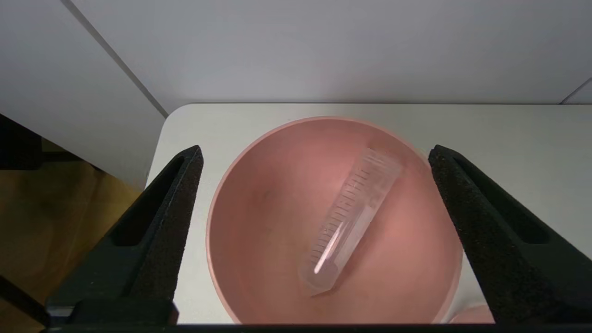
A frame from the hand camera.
> Where along the depth axis is the point at (x=430, y=198), counting from the camera, in centimetres?
18.7 centimetres
> Where along the depth axis is the point at (x=88, y=123), counting from the camera, in centimetres?
44.6 centimetres
> Where along the depth axis is the point at (x=82, y=25), counting from the camera, in centimetres?
23.2 centimetres
> Where along the depth axis is the point at (x=158, y=60), counting from the camera, in centimetres?
26.2 centimetres
> Where along the depth axis is the point at (x=360, y=169), counting from the camera, in centimetres?
21.9 centimetres
> Where along the depth axis is the point at (x=250, y=193), counting from the camera, in centimetres?
22.2 centimetres
> Find the distance between the point at (x=152, y=280) and the camera. Report lengths in centimetres.
7.6 centimetres
> Now find how far the point at (x=430, y=198) is from the point at (x=82, y=25). Report lengths in centimetres.
28.7 centimetres
